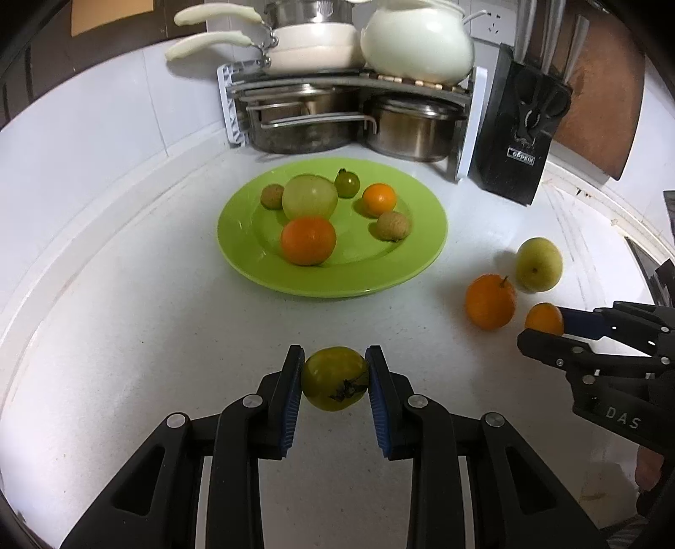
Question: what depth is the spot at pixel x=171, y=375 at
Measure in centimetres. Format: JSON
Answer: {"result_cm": 15.0}

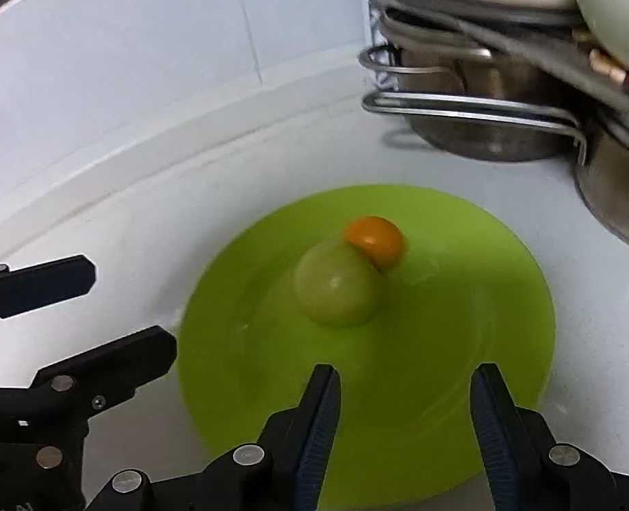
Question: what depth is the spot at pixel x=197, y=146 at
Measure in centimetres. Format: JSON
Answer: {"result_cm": 43.6}

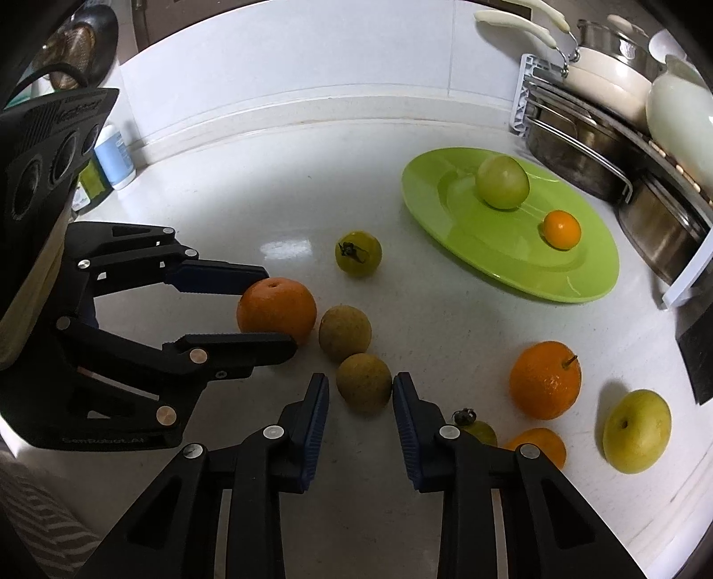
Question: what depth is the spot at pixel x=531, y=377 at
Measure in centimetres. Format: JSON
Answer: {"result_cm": 10.8}

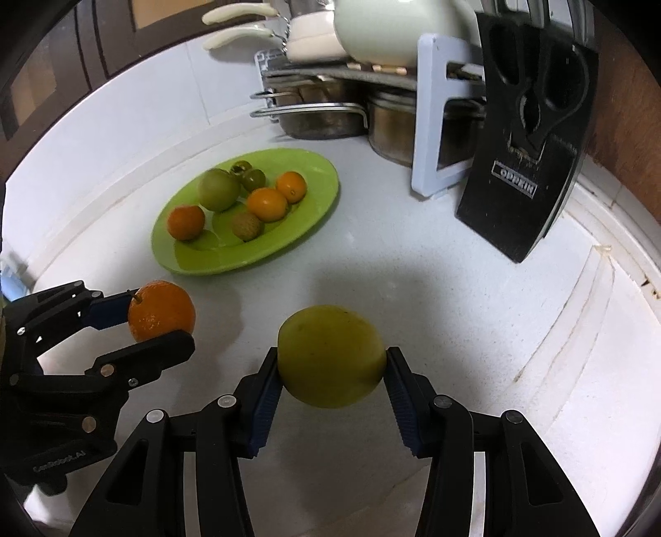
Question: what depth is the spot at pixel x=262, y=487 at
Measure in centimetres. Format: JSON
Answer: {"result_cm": 11.0}

